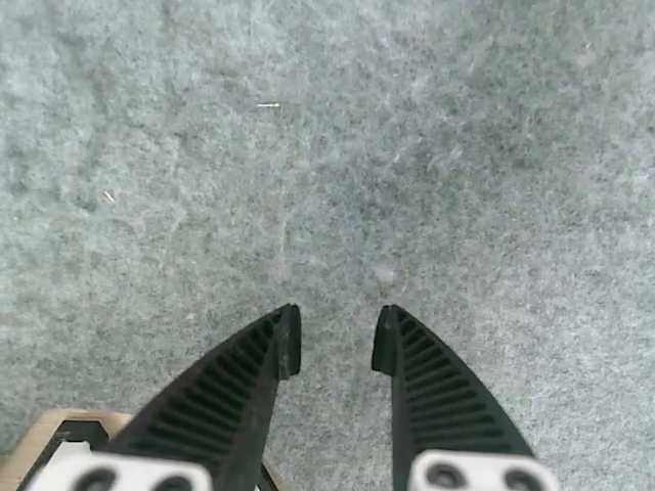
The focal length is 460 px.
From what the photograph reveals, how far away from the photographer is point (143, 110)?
160mm

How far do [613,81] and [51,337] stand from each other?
0.232m

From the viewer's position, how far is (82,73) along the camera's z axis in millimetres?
156

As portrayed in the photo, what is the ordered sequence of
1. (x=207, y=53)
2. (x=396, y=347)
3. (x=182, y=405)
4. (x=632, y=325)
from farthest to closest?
(x=632, y=325) > (x=207, y=53) > (x=396, y=347) > (x=182, y=405)

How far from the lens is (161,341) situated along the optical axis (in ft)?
0.592

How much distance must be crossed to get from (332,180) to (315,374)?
0.261ft

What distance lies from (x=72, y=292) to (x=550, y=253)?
186 mm

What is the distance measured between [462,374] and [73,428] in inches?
6.29

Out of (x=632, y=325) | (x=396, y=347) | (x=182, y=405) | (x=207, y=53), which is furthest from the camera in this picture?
(x=632, y=325)

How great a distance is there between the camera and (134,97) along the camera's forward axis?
0.521 ft

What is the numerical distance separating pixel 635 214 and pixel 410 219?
93 mm

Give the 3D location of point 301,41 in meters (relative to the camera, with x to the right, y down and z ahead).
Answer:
(-0.007, -0.068, 0.160)

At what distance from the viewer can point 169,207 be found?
0.169m

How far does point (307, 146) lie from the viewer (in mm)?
169

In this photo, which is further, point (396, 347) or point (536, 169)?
point (536, 169)

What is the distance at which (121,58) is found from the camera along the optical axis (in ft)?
0.510

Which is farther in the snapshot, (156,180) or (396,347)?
(156,180)

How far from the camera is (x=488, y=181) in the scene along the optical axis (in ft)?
0.587

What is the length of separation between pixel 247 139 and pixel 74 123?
2.29 inches

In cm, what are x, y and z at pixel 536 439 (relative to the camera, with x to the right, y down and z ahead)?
(9.7, 9.0, 21.1)

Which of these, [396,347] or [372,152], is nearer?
[396,347]

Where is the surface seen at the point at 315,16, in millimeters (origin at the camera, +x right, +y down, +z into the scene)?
(-2, -76, 158)

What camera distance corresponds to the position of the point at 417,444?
8.4 cm
